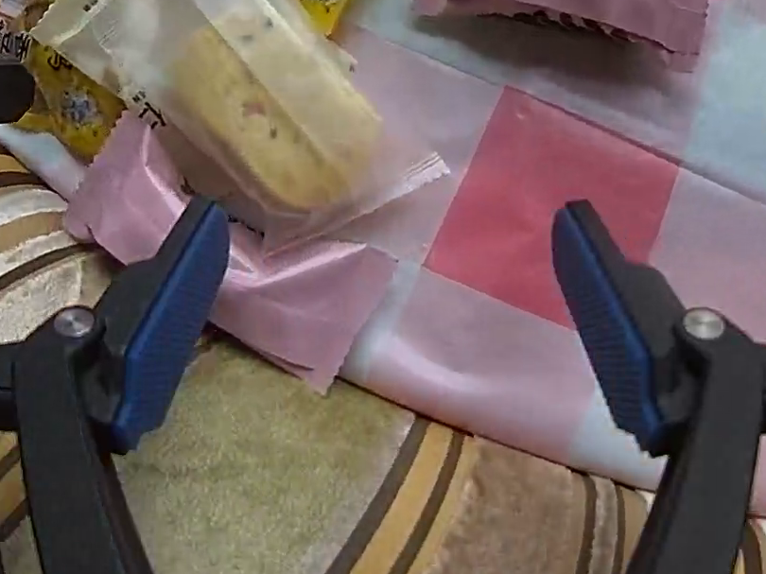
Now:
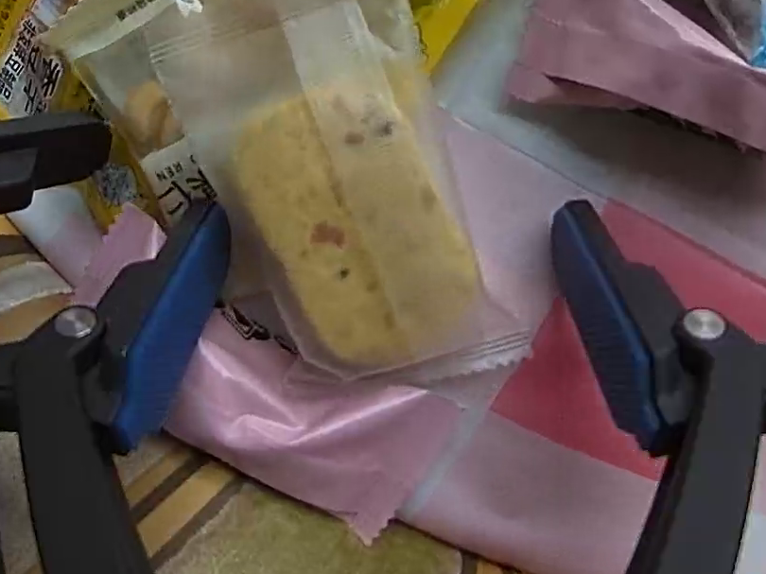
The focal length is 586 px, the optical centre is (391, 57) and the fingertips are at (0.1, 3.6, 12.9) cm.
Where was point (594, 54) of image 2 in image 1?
out of view
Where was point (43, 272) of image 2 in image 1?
[35, 195]
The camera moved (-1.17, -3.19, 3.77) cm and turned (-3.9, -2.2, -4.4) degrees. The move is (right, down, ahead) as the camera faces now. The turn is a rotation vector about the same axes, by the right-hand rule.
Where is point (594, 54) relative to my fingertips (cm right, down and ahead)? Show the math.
Match in image 1: out of view, so can't triangulate
Depth ~ 12.0 cm
Right of the camera = (x - centre x) * depth / focal length = (594 - 391) * 12.0 / 586 = 4.2 cm
Down from the camera = (y - centre y) * depth / focal length = (54 - 57) * 12.0 / 586 = -0.1 cm
From the fingertips = (right, down, depth) - fingertips = (4.2, -0.1, 12.0) - (0.1, 3.6, 12.9) = (4.1, -3.7, -0.9) cm
Between the fingers? no
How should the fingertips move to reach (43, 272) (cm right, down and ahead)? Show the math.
Match in image 1: (35, 195)
Lens distortion: too large to triangulate
Depth ~ 12.4 cm
Right of the camera ~ -9.0 cm
Down from the camera ~ 5.6 cm
From the fingertips = (right, down, depth) - fingertips = (-9.0, 5.6, 12.4) - (0.1, 3.6, 12.9) = (-9.1, 2.0, -0.5) cm
Between the fingers? no
